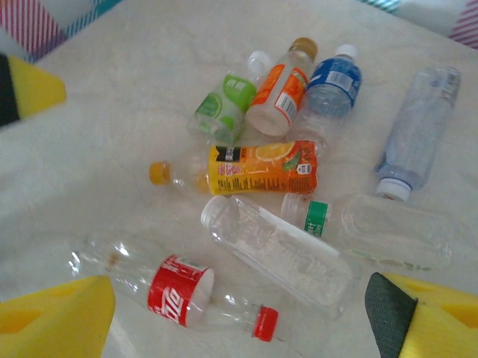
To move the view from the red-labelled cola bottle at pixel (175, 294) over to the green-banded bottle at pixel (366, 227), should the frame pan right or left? Right
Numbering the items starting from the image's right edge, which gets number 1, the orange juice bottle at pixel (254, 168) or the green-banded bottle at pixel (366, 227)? The green-banded bottle
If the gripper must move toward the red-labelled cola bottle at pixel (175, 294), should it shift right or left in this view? Left
